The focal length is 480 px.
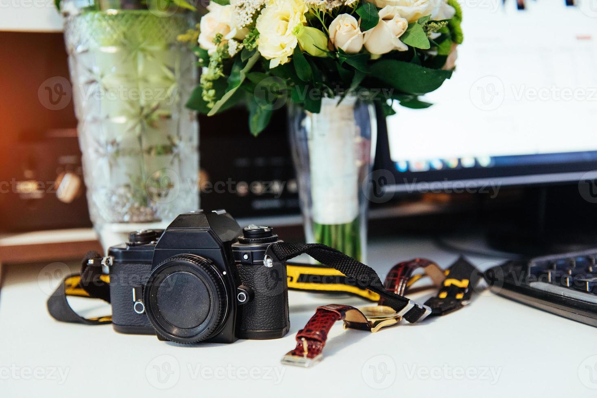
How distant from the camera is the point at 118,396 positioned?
1.11 feet

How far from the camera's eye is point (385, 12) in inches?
18.0

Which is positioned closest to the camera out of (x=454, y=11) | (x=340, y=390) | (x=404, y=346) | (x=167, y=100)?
(x=340, y=390)

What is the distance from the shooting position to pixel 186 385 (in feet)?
1.15

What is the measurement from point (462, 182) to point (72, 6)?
1.86 ft

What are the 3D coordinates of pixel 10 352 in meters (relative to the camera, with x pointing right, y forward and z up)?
(-0.25, 0.43, -0.14)

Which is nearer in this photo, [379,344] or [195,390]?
[195,390]

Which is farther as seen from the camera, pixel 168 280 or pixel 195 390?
pixel 168 280

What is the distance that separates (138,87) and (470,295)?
481 millimetres

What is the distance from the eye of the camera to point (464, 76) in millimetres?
658

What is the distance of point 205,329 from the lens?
41 centimetres

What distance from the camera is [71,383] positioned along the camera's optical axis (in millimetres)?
362

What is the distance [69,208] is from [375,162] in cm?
48

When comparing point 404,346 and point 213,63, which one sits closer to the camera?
point 404,346

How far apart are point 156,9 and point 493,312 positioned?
21.2 inches

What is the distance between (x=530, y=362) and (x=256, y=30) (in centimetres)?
38

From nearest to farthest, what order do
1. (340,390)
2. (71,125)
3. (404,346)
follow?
(340,390)
(404,346)
(71,125)

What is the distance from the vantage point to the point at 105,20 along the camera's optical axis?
606mm

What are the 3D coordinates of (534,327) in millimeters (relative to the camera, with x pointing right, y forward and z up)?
(217, 441, -118)

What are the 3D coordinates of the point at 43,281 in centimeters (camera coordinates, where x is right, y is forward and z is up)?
(-37, 69, -12)

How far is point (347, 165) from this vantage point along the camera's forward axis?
55 centimetres

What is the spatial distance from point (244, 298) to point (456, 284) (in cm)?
26

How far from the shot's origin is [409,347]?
1.33 ft
